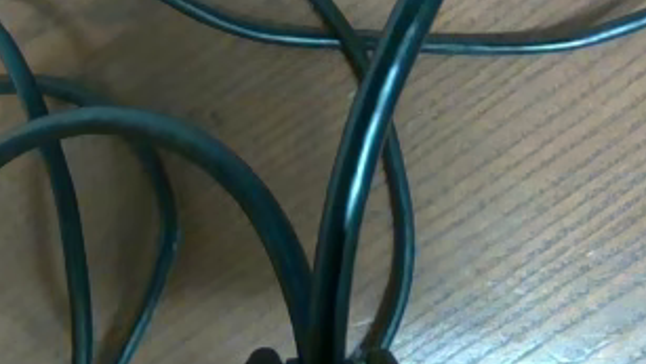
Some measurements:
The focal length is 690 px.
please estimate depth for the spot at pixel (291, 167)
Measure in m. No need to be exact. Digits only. 0.19
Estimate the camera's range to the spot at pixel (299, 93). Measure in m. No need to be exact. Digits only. 0.19
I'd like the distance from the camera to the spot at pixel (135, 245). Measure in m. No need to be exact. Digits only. 0.19
